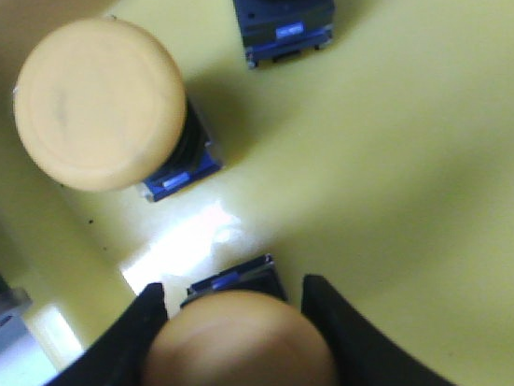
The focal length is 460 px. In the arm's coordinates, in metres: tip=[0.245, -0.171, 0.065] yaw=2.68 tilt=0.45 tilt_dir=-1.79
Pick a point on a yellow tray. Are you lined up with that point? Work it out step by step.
Yellow tray: at (377, 150)
Spot straight below the gripper: (242, 316)
Offset right in the image ≈ 0.044 m
Offset up in the image ≈ 0.049 m
Image right, in the arm's axes = (cos(yaw), sin(yaw)) = (cos(2.68), sin(2.68)) = (-0.895, 0.445)
Image up, in the arm's axes = (-sin(yaw), cos(yaw)) = (-0.445, -0.895)
Move = offset right × image right + offset up × image up = 0.044 × (-0.895, 0.445) + 0.049 × (-0.445, -0.895) = (-0.061, -0.024) m
Target = tip + move = (0.245, -0.171) + (-0.061, -0.024) = (0.184, -0.195) m
Distance to move = √((-0.061)² + (-0.024)²) = 0.066 m
Lined up (within 0.02 m)? 0.066 ≥ 0.02, so no
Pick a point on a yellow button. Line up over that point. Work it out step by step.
Yellow button: at (99, 98)
Spot straight below the gripper: (242, 316)
Offset right in the image ≈ -0.028 m
Offset up in the image ≈ 0.051 m
Image right, in the arm's axes = (cos(yaw), sin(yaw)) = (cos(2.68), sin(2.68)) = (-0.895, 0.445)
Image up, in the arm's axes = (-sin(yaw), cos(yaw)) = (-0.445, -0.895)
Move = offset right × image right + offset up × image up = -0.028 × (-0.895, 0.445) + 0.051 × (-0.445, -0.895) = (0.002, -0.058) m
Target = tip + move = (0.245, -0.171) + (0.002, -0.058) = (0.247, -0.229) m
Distance to move = √(0.002² + (-0.058)²) = 0.058 m
Lined up to begin with (within 0.02 m)? 0.058 ≥ 0.02, so no
